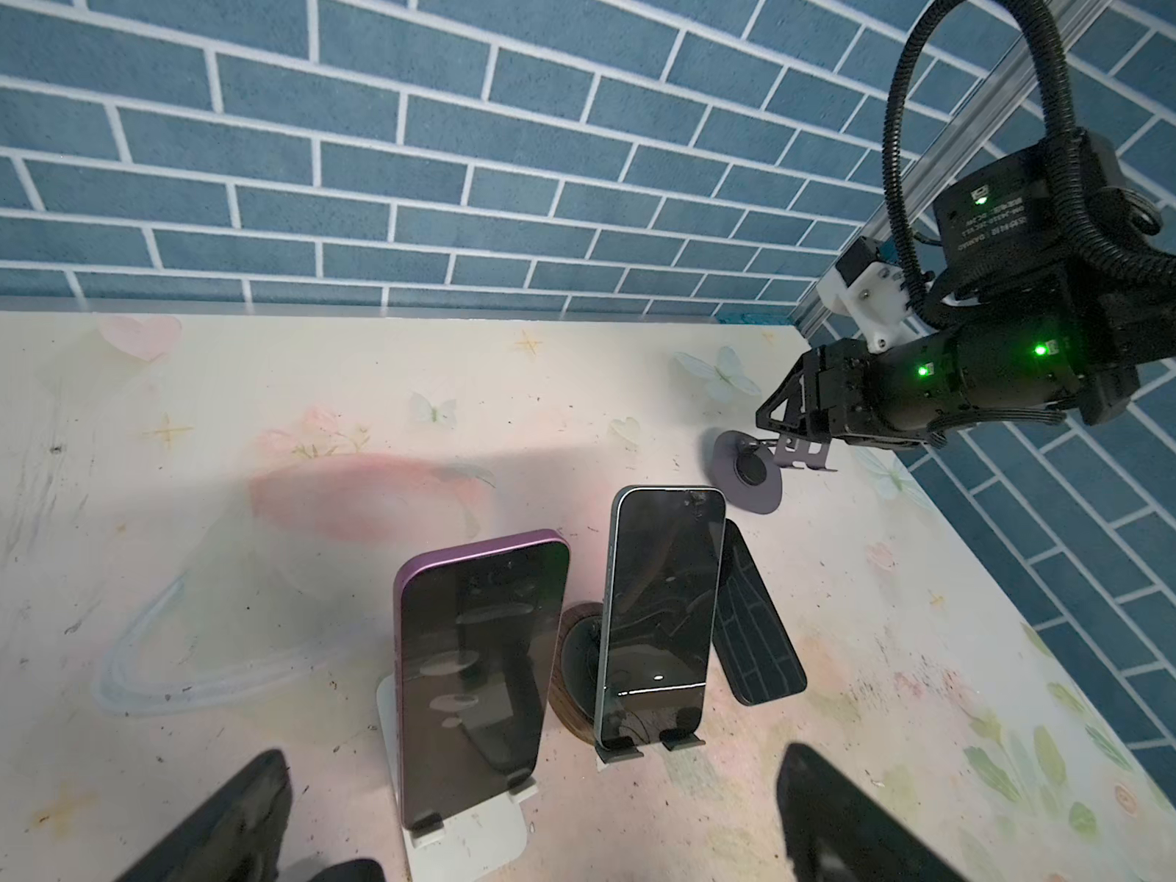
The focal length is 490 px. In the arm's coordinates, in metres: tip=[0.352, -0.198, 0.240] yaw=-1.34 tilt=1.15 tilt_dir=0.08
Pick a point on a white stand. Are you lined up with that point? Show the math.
White stand: at (470, 832)
Where the gripper would land if it went straight down: (410, 825)
Error right in the image ≈ 0.038 m
Error up in the image ≈ 0.001 m
Image right, in the arm's axes = (cos(yaw), sin(yaw)) = (cos(-1.34), sin(-1.34)) = (0.229, -0.973)
Image up, in the arm's axes = (-sin(yaw), cos(yaw)) = (0.973, 0.229)
Move = error right · image right + error up · image up = 0.038 · (0.229, -0.973) + 0.001 · (0.973, 0.229) = (0.010, -0.037) m
Target = tip + move = (0.352, -0.198) + (0.010, -0.037) = (0.362, -0.235) m
Distance to move = √(0.010² + (-0.037)²) = 0.038 m
Lined up (within 0.02 m)? 0.038 ≥ 0.02, so no
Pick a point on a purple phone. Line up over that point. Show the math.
Purple phone: at (481, 663)
Where the gripper would land if it went straight down: (410, 825)
Error right in the image ≈ 0.011 m
Error up in the image ≈ 0.048 m
Image right, in the arm's axes = (cos(yaw), sin(yaw)) = (cos(-1.34), sin(-1.34)) = (0.229, -0.973)
Image up, in the arm's axes = (-sin(yaw), cos(yaw)) = (0.973, 0.229)
Move = error right · image right + error up · image up = 0.011 · (0.229, -0.973) + 0.048 · (0.973, 0.229) = (0.049, 0.000) m
Target = tip + move = (0.352, -0.198) + (0.049, 0.000) = (0.401, -0.198) m
Distance to move = √(0.049² + 0.000²) = 0.049 m
Lined up before the move (within 0.02 m)? 0.049 ≥ 0.02, so no
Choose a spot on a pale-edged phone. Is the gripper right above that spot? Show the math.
Pale-edged phone: at (664, 611)
Where the gripper would land if it went straight down: (410, 825)
Error right in the image ≈ 0.122 m
Error up in the image ≈ 0.095 m
Image right, in the arm's axes = (cos(yaw), sin(yaw)) = (cos(-1.34), sin(-1.34)) = (0.229, -0.973)
Image up, in the arm's axes = (-sin(yaw), cos(yaw)) = (0.973, 0.229)
Move = error right · image right + error up · image up = 0.122 · (0.229, -0.973) + 0.095 · (0.973, 0.229) = (0.120, -0.097) m
Target = tip + move = (0.352, -0.198) + (0.120, -0.097) = (0.472, -0.295) m
Distance to move = √(0.120² + (-0.097)²) = 0.154 m
Lined up (within 0.02 m)? 0.154 ≥ 0.02, so no
